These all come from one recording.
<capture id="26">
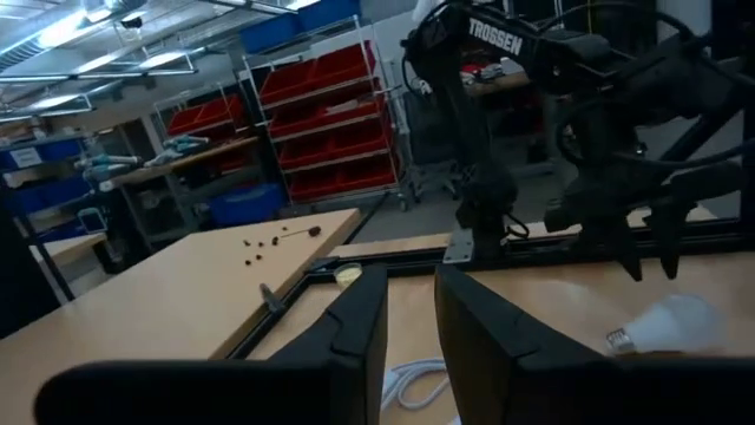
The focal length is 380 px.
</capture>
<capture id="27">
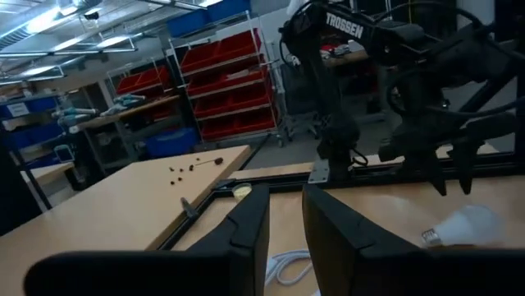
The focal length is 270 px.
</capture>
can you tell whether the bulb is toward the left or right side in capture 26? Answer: right
